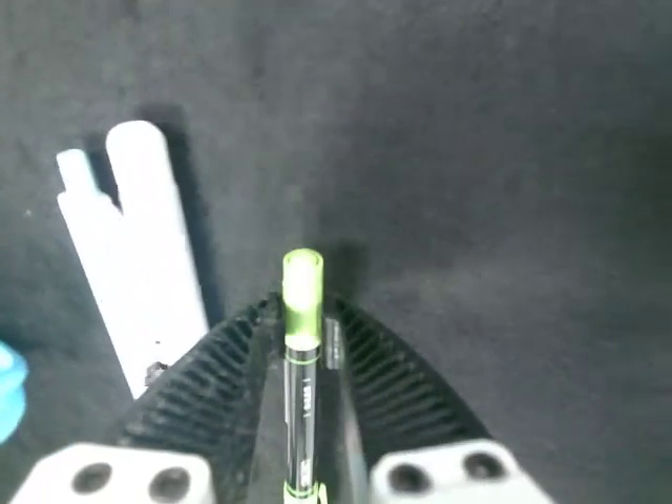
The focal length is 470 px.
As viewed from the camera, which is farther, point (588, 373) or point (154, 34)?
point (588, 373)

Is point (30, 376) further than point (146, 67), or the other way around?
point (30, 376)

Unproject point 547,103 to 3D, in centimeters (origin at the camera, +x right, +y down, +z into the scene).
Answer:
(4.6, -3.4, 10.9)

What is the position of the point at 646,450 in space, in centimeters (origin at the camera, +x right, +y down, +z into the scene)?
(10.6, 7.0, 16.7)

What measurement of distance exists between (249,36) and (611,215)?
0.099 metres

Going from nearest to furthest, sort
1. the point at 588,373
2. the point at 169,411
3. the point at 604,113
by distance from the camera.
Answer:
the point at 169,411
the point at 604,113
the point at 588,373

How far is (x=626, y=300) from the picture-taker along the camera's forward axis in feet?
0.447

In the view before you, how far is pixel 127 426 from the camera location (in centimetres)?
8.4

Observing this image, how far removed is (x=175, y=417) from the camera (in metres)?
0.087

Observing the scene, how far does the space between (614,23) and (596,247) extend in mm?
55

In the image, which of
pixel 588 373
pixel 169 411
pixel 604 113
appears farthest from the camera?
pixel 588 373

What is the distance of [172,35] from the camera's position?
0.104 meters

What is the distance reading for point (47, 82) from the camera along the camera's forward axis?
0.359 ft

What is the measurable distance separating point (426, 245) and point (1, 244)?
11.8 cm

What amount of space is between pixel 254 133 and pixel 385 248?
0.149 feet

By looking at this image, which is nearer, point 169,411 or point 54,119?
point 169,411

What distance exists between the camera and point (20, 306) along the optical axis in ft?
0.466

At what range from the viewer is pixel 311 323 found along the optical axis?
12.4 cm

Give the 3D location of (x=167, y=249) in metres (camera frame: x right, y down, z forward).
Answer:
(-0.046, -0.001, 0.120)

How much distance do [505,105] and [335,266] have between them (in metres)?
0.060

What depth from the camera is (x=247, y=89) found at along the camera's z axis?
109mm

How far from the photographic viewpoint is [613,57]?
104 mm

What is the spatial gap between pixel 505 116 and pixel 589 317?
68 millimetres
